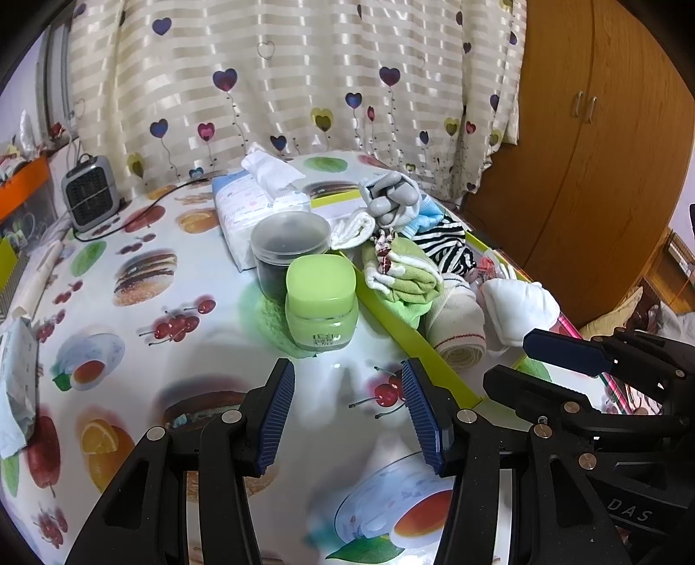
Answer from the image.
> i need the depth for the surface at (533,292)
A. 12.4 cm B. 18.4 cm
B.
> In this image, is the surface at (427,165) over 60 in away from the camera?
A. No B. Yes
A.
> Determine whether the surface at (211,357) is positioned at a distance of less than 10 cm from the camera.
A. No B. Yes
A.
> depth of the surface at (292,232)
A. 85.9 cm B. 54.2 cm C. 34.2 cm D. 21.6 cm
D.
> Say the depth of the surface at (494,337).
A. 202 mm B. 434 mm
A.
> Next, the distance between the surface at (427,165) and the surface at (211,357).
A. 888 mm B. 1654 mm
A.
